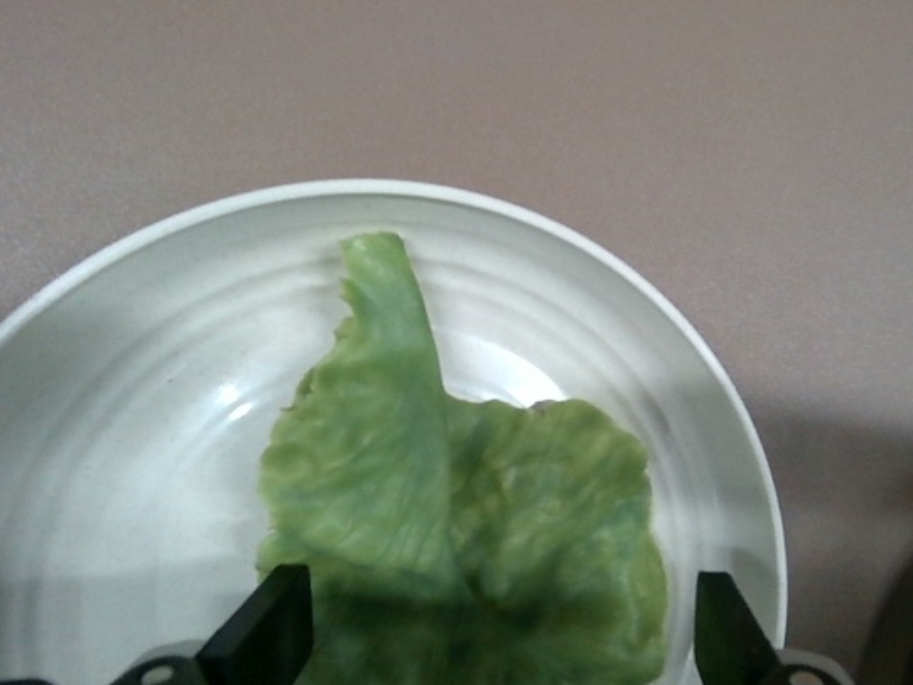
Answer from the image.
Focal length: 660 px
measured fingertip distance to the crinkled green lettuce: 1.9 cm.
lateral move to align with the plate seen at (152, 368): 7.9 cm left.
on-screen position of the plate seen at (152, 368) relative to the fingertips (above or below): Above.
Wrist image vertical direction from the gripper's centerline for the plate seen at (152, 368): Up.
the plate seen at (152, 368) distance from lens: 14.7 cm.
